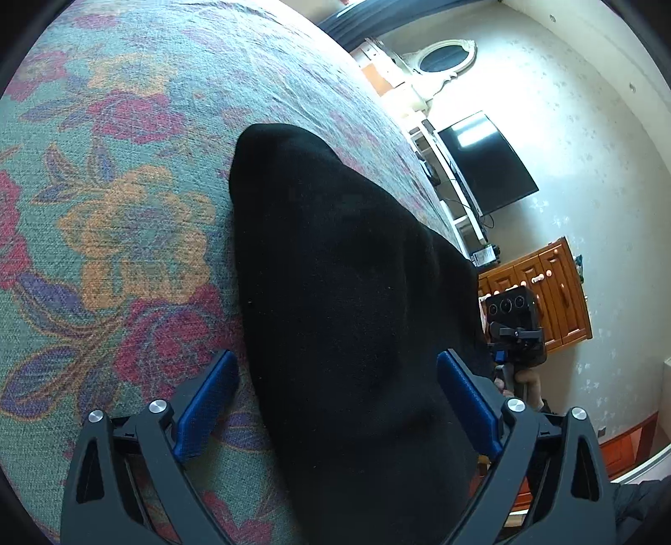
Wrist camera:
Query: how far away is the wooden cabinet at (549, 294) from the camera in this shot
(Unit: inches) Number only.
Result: 43.9
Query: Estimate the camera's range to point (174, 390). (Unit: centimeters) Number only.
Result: 7.9
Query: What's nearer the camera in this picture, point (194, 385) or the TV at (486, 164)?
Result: point (194, 385)
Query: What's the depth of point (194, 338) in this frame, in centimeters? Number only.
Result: 9.5
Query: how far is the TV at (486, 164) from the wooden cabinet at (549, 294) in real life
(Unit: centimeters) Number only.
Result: 101.6
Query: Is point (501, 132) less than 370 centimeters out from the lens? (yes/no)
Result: yes
